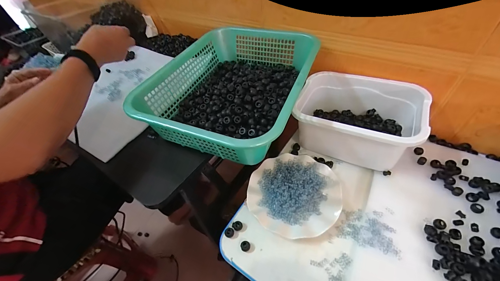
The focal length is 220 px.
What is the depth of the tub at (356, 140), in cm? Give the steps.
Endpoints: (291, 112), (430, 133)
Actual span: about 32.2 cm
Span in the image = sqrt((430 - 291)^2 + (133 - 112)^2) = 141 px
Distance = focal length * actual span / span in the image = 220 * 32.2 / 141 = 50.2 cm
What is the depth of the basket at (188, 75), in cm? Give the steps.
Endpoints: (128, 93), (266, 153)
Actual span: about 33.1 cm
Span in the image = sqrt((266 - 128)^2 + (153 - 93)^2) = 150 px
Distance = focal length * actual span / span in the image = 220 * 33.1 / 150 = 48.5 cm
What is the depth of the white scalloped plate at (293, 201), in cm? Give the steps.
Endpoints: (246, 196), (342, 196)
Actual span: about 19.4 cm
Span in the image = 342 - 246 = 96 px
Distance = focal length * actual span / span in the image = 220 * 19.4 / 96 = 44.5 cm
